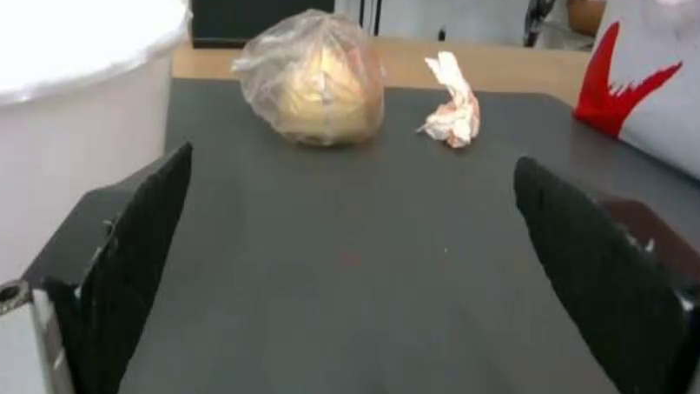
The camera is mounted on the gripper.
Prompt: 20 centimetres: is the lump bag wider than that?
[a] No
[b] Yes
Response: a

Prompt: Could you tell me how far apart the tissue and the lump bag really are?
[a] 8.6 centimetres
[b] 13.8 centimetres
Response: b

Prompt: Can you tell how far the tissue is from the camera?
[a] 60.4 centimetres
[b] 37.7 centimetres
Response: b

